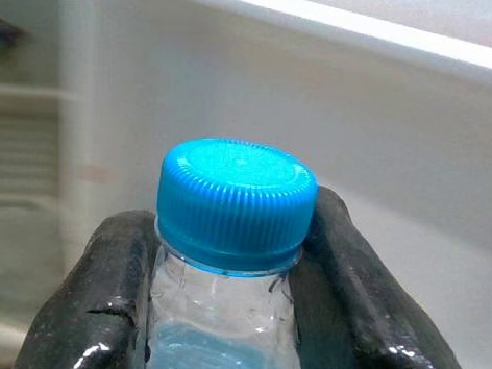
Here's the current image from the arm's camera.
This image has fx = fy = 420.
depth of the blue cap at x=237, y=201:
6.7 centimetres
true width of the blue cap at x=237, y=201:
2.8 centimetres
